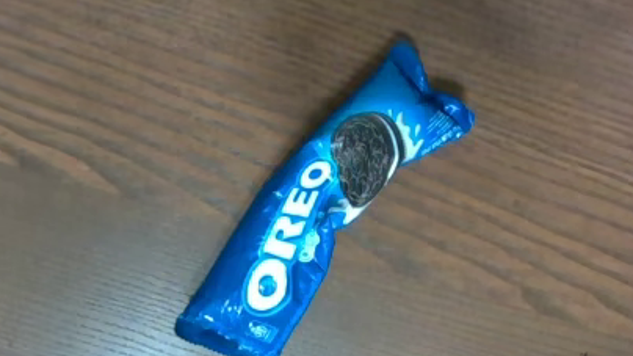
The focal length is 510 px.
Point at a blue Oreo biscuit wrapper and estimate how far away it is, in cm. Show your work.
Location: (397, 119)
Opposite edges: (211, 347), (429, 81)
Size in the image = √((429 − 211)² + (347 − 81)²) = 344 px
True size ≈ 18.6 cm
Distance from the camera = focal length × true size / size in the image = 510 × 18.6 / 344 = 27.6 cm
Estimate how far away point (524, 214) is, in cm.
29.7
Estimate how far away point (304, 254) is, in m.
0.269
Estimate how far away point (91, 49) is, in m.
0.287
